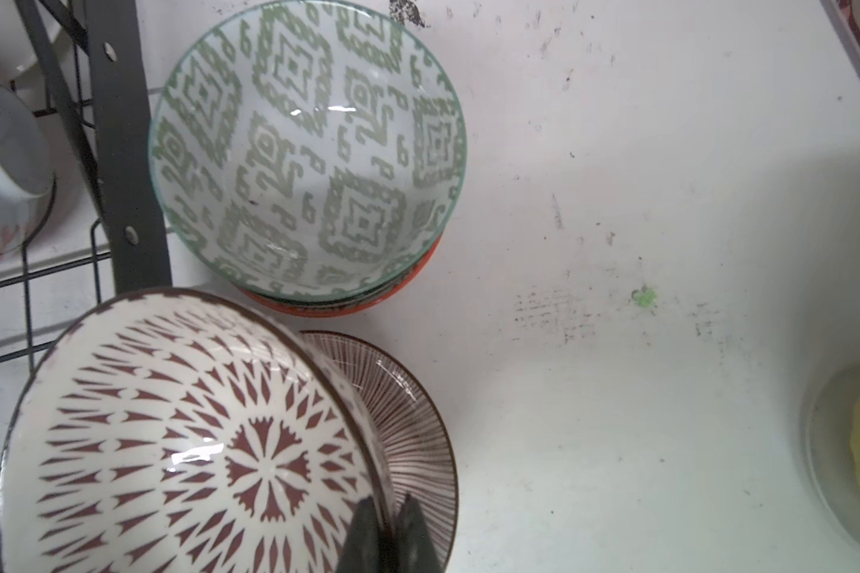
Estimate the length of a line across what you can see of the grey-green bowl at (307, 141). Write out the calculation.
Real size ≈ 12.0 cm
Edges: (181, 56), (438, 242)
Size in the image = √((438 - 181)² + (242 - 56)²) = 317 px
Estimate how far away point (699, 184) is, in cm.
24.5
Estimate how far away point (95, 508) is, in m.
0.13
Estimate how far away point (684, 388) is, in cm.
21.9
